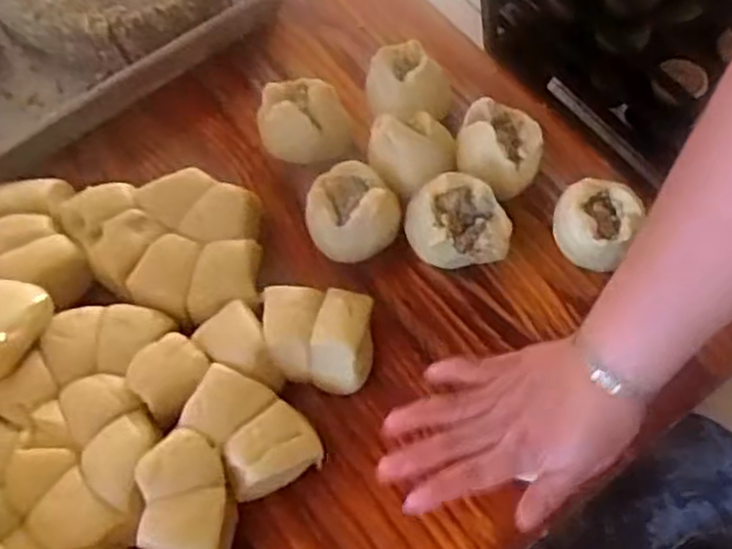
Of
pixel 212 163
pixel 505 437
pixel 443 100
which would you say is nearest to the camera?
pixel 505 437

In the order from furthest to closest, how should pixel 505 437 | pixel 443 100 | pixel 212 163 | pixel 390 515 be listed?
pixel 212 163 > pixel 443 100 > pixel 390 515 > pixel 505 437

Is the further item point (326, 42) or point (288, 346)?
point (326, 42)

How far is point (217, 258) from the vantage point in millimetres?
603

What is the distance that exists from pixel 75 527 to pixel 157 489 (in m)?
0.057

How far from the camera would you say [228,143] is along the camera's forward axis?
2.364 feet

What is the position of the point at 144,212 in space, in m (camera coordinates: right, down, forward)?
(-0.169, -0.048, 0.629)

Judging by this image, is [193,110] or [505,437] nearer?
[505,437]

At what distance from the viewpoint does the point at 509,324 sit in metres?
0.568

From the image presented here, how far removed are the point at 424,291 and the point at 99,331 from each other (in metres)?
0.242

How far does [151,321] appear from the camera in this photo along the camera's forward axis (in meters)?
0.583

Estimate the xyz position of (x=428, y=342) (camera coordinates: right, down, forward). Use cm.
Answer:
(5.2, 5.4, 58.1)

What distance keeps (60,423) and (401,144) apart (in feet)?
1.045

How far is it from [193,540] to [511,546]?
208 mm

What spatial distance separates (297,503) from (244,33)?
1.530ft

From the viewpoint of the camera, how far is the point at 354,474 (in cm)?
53.6

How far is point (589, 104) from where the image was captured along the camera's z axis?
136.4 cm

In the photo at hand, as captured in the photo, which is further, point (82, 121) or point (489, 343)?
point (82, 121)

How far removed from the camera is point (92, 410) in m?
0.550

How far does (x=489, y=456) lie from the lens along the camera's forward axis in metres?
0.459

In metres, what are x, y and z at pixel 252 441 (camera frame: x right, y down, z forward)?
(-0.072, 0.114, 0.514)

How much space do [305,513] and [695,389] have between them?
305 mm

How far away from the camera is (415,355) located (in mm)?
576
